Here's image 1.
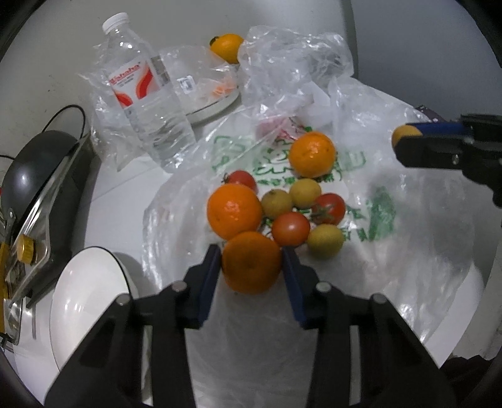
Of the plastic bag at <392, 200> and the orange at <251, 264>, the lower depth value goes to the orange.
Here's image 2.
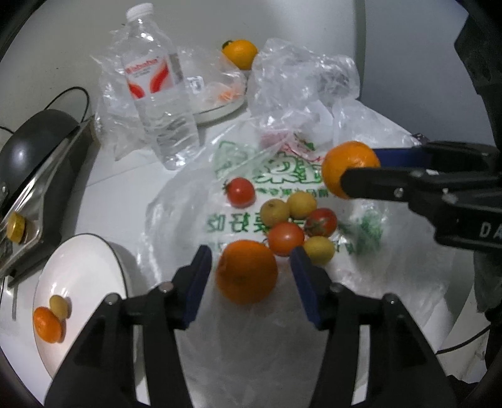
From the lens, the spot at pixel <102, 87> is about 209mm away.
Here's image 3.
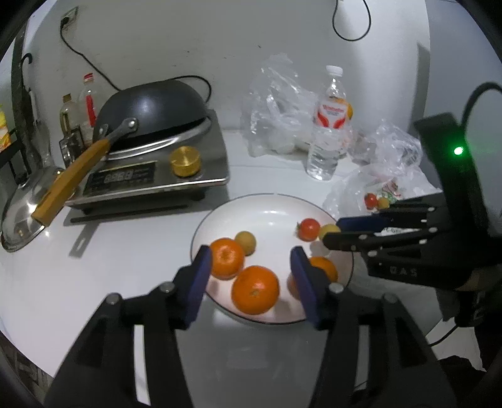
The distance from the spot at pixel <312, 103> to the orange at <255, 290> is 349mm.
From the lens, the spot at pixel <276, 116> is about 375mm away.
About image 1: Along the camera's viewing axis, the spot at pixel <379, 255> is 118mm out.
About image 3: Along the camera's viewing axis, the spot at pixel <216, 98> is 560mm out.
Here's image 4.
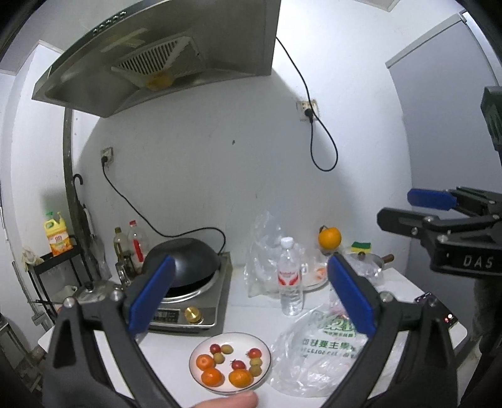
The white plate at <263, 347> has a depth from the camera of 336mm.
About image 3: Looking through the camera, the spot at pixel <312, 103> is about 330mm away.
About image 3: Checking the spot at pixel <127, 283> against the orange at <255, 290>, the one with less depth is the orange at <255, 290>.
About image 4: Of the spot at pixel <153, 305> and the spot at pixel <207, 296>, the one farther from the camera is the spot at pixel <207, 296>.
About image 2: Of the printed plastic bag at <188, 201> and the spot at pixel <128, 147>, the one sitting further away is the spot at pixel <128, 147>.
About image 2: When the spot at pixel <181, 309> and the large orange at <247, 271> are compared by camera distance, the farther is the large orange at <247, 271>.
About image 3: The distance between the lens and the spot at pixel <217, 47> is 452mm.
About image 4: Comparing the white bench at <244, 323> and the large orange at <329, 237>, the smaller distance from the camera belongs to the white bench.
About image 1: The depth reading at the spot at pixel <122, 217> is 218mm.
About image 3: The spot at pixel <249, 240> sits 205mm from the camera.
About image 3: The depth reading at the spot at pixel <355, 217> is 181mm.
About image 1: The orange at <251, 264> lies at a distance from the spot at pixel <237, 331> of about 54mm.
